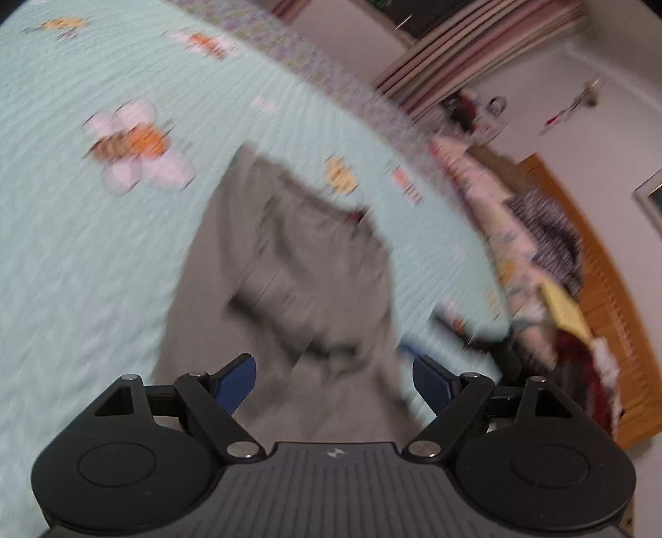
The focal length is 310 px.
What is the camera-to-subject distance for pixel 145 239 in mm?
203

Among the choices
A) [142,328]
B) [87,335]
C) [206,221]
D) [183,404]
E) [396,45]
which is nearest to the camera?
[183,404]

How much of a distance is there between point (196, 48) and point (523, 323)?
106.3 centimetres

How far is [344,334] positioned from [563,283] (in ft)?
3.138

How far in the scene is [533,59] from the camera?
1684mm

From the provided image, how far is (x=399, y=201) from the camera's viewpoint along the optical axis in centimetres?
62.5

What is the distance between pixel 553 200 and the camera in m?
1.044

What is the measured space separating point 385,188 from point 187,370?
1.749 ft

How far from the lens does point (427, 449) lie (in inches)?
2.31

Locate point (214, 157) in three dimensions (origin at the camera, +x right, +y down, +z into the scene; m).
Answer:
(-0.132, -0.141, 0.300)

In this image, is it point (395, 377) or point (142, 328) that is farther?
point (395, 377)

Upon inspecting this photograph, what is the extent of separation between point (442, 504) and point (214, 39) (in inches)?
29.66

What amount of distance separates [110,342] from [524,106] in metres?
2.730

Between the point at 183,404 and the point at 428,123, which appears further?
the point at 428,123

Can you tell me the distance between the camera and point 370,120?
858mm

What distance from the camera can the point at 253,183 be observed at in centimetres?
31.1

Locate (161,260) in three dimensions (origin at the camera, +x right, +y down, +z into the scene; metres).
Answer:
(-0.130, -0.020, 0.207)

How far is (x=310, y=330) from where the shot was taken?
259 millimetres

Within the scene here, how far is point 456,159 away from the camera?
1.342 meters

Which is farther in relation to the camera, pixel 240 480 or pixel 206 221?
pixel 206 221

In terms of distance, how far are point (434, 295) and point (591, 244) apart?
1.284 metres

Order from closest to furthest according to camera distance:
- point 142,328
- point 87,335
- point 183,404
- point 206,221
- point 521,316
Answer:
point 183,404 < point 87,335 < point 142,328 < point 206,221 < point 521,316

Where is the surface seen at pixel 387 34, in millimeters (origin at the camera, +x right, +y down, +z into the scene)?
(385, -1845, 1683)
